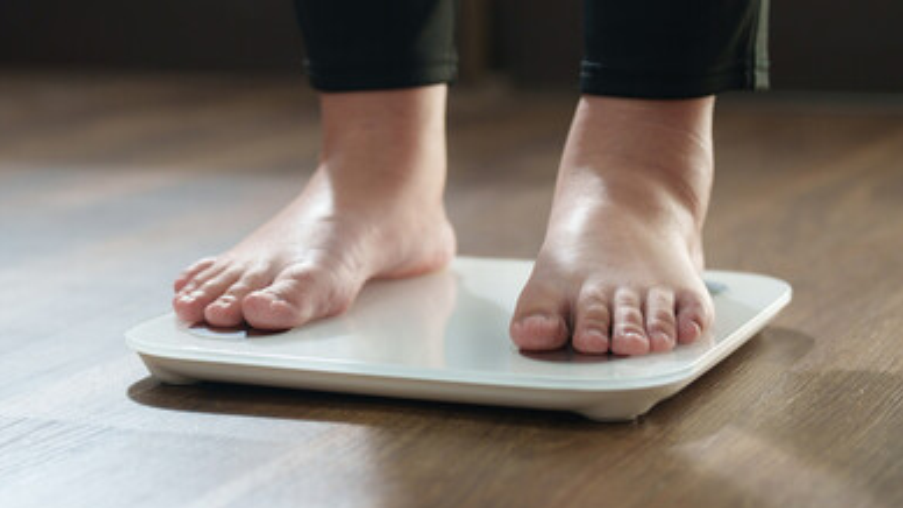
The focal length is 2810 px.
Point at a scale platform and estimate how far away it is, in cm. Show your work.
Pixel: (452, 346)
Endpoints: (136, 350), (787, 299)
Apparent size = √((787 − 136)² + (350 − 299)²) = 653 px
Physical size ≈ 37.0 cm
Distance from the camera = focal length × physical size ÷ apparent size = 2810 × 37.0 ÷ 653 = 159.2 cm
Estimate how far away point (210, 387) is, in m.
1.625
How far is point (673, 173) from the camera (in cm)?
169.2
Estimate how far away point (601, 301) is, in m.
1.587
